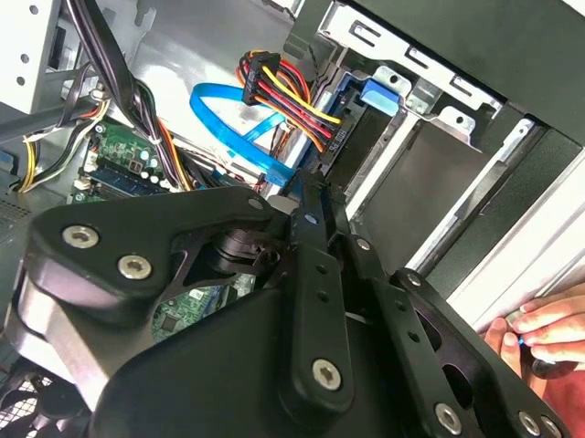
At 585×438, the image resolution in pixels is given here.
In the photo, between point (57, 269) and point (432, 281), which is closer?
point (57, 269)

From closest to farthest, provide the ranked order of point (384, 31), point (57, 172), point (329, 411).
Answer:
point (329, 411)
point (384, 31)
point (57, 172)

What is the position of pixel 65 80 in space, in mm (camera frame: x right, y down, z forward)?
(-152, -91, 240)

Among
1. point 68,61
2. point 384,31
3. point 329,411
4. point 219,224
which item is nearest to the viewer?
point 329,411

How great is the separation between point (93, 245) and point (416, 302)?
0.092 meters

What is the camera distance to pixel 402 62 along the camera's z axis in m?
0.144

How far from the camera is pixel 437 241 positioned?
0.588ft

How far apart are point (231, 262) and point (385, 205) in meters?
0.215

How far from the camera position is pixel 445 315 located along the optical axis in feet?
0.364

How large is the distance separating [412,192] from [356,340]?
0.195 metres

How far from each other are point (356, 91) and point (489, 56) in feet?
0.177

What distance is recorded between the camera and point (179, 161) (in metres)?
0.267

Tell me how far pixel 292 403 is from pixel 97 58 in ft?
0.695

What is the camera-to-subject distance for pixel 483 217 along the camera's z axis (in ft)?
0.546

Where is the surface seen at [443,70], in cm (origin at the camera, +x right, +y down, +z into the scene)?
(6.1, -5.9, 14.4)

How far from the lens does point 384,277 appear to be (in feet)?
0.378

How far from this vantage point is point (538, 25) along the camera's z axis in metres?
0.133

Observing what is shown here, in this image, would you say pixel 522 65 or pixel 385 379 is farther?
pixel 522 65

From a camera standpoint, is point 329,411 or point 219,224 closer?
point 329,411

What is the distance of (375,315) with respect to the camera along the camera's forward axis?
0.096m

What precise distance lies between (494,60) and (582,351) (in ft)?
1.128

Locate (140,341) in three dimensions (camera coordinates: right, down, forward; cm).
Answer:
(-2.9, 2.4, 7.0)

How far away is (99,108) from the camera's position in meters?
0.283
